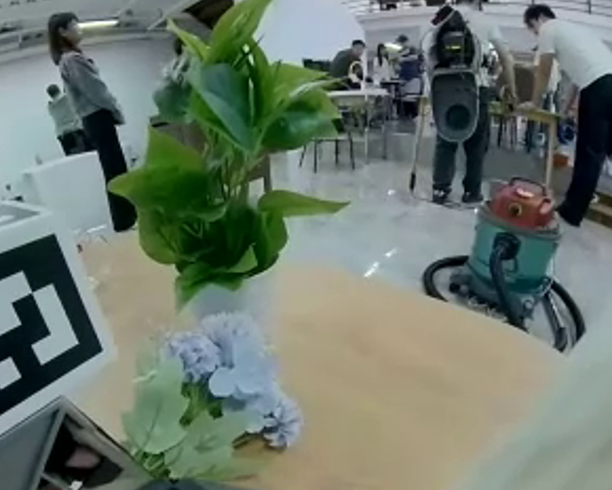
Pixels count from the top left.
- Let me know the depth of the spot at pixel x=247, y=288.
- 293 mm
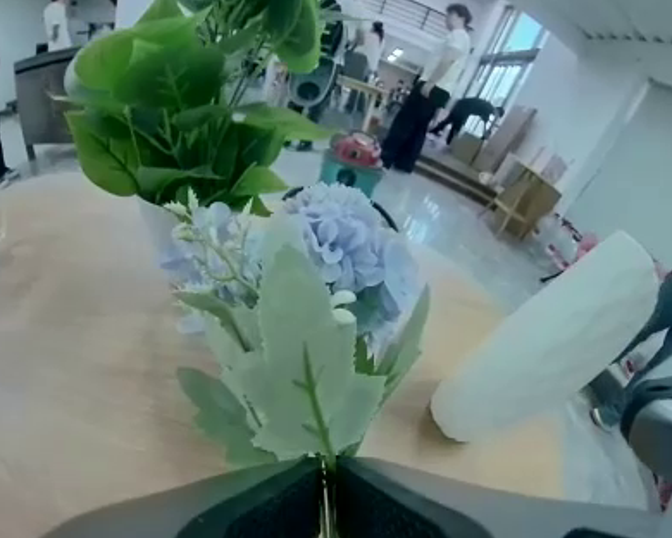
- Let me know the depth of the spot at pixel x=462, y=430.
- 188 mm
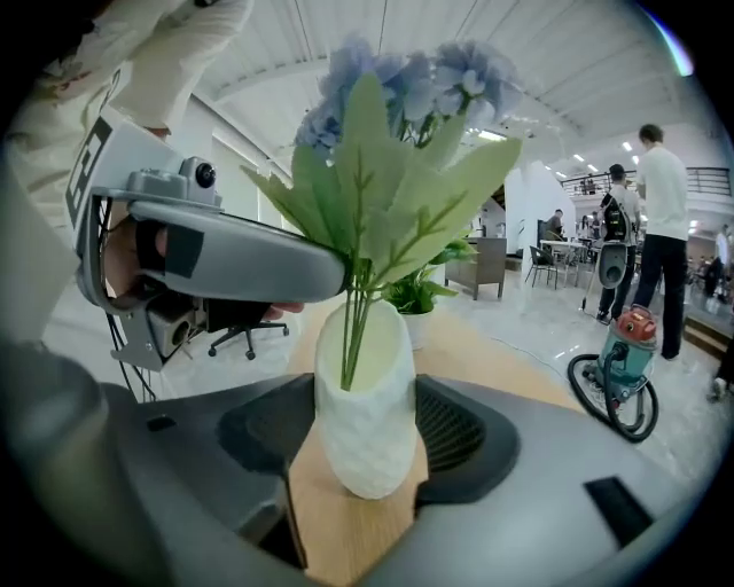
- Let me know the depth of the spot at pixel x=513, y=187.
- 3276 mm
